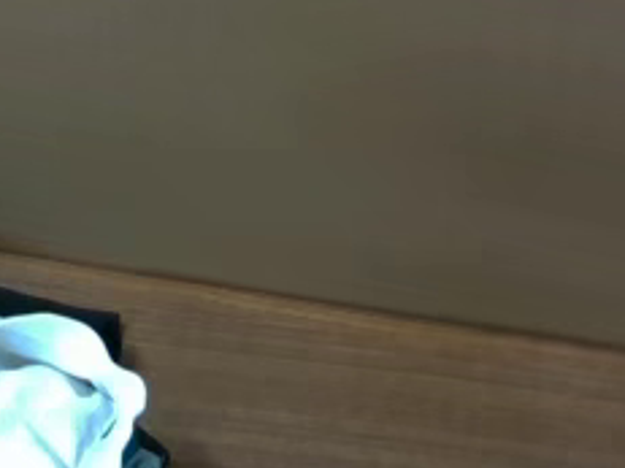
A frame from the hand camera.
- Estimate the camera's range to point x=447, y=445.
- 18.0 in
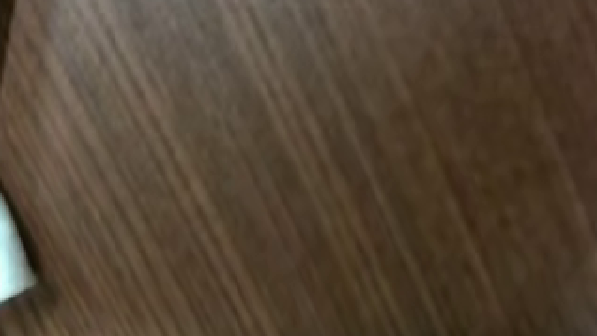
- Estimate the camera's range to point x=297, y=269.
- 3.7 in
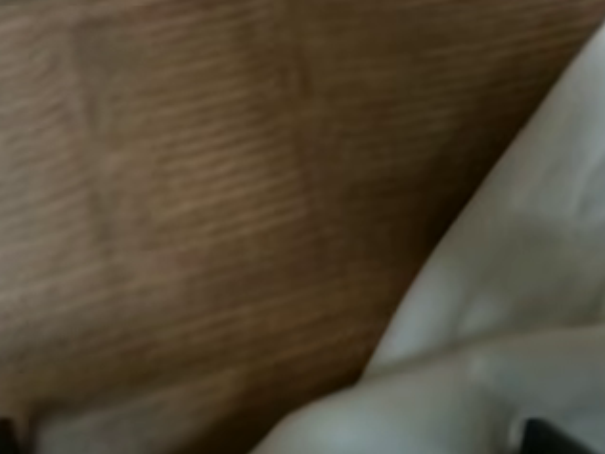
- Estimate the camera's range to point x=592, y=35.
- 5.0 in
